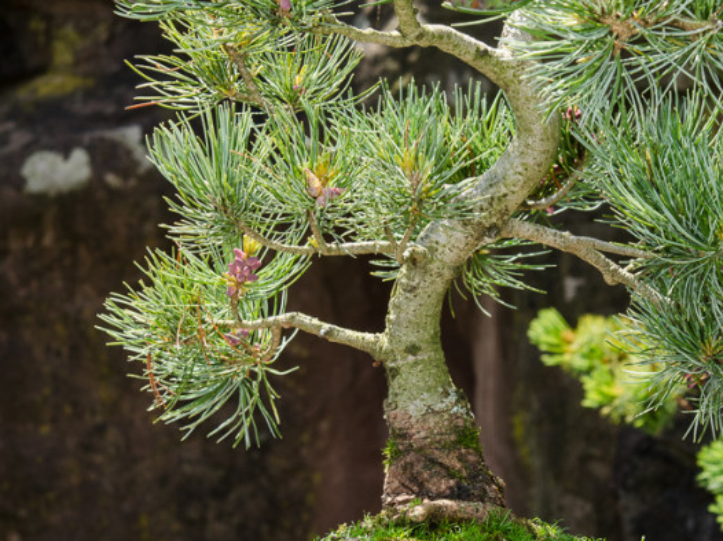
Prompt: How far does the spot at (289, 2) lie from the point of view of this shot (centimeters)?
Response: Roughly 125.7 centimeters from the viewpoint.

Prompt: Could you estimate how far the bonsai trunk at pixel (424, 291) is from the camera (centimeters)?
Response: That's 135.4 centimeters.

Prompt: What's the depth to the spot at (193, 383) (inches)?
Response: The depth is 51.8 inches.

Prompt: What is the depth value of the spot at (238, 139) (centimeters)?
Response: It's 135.5 centimeters away.

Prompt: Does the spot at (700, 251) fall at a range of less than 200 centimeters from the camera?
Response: yes

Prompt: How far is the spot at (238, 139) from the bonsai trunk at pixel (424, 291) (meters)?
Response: Just about 0.149 meters.

